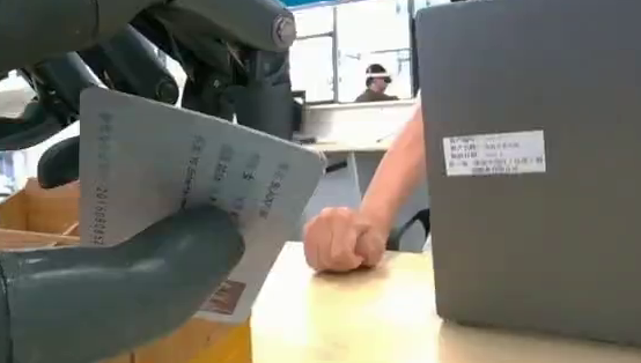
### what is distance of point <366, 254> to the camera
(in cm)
Approximately 58.4cm.

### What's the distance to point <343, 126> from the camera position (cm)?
Approximately 293.7cm.

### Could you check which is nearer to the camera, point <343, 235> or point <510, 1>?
Point <510, 1>.

